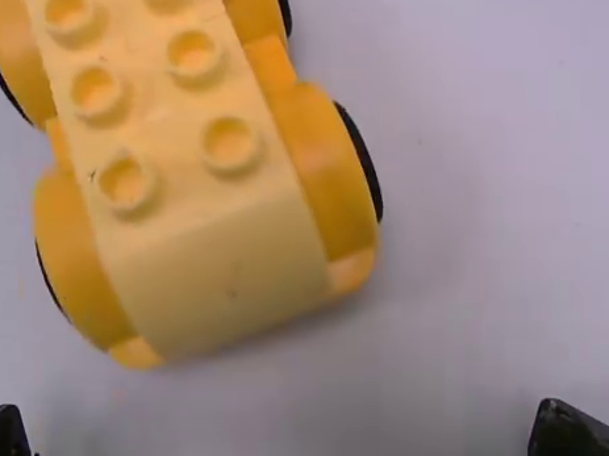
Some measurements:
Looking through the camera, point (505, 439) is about 0.10 meters away.
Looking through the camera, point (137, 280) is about 0.08 meters away.
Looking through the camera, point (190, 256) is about 0.08 meters away.
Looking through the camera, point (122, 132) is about 0.08 meters away.
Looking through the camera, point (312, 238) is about 0.08 meters away.
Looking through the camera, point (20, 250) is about 0.11 meters away.
